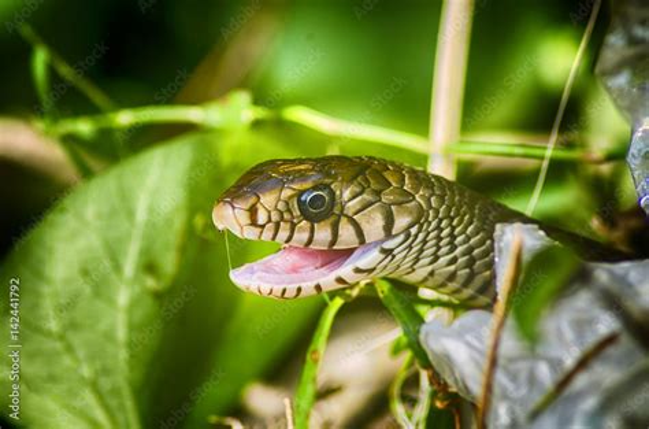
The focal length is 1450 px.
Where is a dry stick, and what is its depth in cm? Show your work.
Position in the image: (499, 325)
Opposite edges: (478, 428), (518, 226)
Size in the image = √((518 - 478)² + (428 - 226)²) = 206 px
Actual size ≈ 4.7 cm
Distance = focal length × actual size / size in the image = 1450 × 4.7 / 206 = 33.1 cm
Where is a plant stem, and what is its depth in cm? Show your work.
Position in the image: (304, 117)
Opposite edges: (41, 121), (620, 154)
Size in the image = √((620 - 41)² + (154 - 121)²) = 580 px
Actual size ≈ 16.9 cm
Distance = focal length × actual size / size in the image = 1450 × 16.9 / 580 = 42.2 cm
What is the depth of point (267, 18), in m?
0.43
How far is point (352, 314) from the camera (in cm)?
37.4
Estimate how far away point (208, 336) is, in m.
0.39
